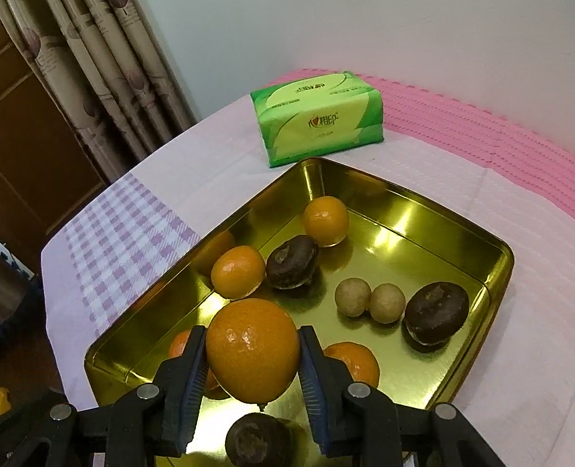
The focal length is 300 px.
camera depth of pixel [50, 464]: 1.4 inches.
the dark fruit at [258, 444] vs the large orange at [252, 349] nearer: The large orange.
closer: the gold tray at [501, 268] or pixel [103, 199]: The gold tray at [501, 268].
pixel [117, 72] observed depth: 32.5 inches.
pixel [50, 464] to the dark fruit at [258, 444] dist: 4.5 inches.
